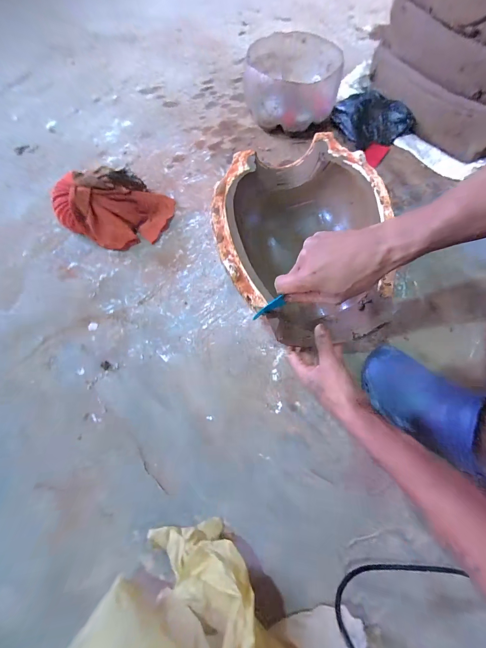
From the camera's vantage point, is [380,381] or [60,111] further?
[60,111]

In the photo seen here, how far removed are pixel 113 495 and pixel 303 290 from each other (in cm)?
42.8

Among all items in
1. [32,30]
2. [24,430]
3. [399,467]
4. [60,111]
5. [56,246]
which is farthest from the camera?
[32,30]

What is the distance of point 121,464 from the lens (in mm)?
435

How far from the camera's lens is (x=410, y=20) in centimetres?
59.0

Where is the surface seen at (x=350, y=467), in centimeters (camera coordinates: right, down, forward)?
(17.0, 22.6, 41.6)

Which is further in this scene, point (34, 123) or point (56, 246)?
point (34, 123)

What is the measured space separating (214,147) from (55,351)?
25.05 inches

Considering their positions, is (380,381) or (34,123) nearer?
(380,381)

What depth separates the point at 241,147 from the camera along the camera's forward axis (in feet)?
2.340

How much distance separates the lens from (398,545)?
14.97 inches

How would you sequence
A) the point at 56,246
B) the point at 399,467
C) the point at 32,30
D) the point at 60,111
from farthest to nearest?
the point at 32,30 → the point at 60,111 → the point at 56,246 → the point at 399,467

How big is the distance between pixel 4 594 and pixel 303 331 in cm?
56.5

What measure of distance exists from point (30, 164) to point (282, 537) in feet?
3.301

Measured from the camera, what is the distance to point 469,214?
26.1cm

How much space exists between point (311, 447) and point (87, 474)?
368 mm

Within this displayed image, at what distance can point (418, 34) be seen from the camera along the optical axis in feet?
1.935

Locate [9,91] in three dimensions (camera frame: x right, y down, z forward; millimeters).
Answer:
(-665, -660, 751)

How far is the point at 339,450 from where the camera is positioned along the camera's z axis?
1.395 ft

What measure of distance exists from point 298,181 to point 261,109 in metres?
0.306

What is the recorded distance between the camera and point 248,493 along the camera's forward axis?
0.411 m

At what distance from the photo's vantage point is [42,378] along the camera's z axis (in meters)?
0.479

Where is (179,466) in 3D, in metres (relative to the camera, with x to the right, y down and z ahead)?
(-0.103, 0.230, 0.429)
